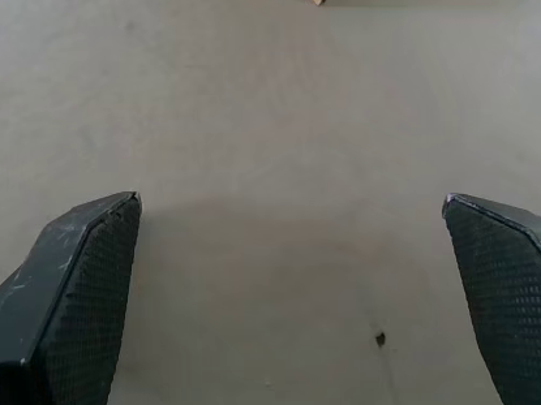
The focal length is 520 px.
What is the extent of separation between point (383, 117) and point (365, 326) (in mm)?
60

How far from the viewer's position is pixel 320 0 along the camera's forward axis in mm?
166

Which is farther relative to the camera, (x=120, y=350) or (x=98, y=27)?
(x=98, y=27)

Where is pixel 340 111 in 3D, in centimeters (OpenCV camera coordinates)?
(1.9, -2.4, 13.7)

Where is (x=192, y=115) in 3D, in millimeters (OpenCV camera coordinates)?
(-19, -22, 126)

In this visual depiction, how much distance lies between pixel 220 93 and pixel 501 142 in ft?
0.251

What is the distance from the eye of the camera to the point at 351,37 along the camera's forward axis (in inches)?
6.17

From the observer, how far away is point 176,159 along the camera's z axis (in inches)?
4.62

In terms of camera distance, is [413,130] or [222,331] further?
[413,130]

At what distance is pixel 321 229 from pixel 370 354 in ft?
0.092

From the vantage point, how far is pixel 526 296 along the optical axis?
7.7 centimetres

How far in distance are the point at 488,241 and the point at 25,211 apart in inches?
3.46

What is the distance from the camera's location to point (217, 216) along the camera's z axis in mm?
111

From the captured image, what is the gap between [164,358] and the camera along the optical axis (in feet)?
0.301

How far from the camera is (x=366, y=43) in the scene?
0.155 m

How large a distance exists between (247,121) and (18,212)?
0.057m

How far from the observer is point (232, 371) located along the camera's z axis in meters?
0.093

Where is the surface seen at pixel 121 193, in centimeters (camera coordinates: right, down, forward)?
(-3.1, -0.2, 10.5)

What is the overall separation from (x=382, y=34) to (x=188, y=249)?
3.88 inches

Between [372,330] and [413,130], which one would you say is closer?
[372,330]

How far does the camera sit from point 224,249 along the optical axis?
0.107 metres
